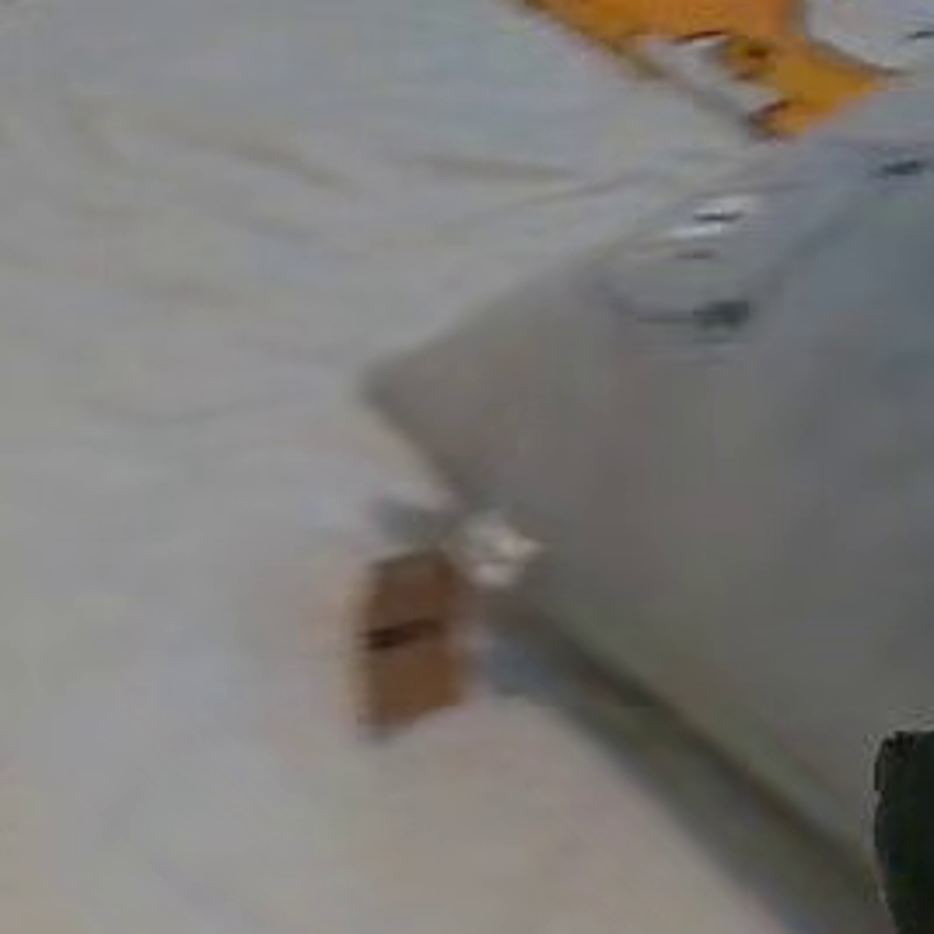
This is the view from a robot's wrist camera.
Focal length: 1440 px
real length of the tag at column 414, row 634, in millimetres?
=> 47 millimetres
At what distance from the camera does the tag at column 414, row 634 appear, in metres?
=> 0.395 metres
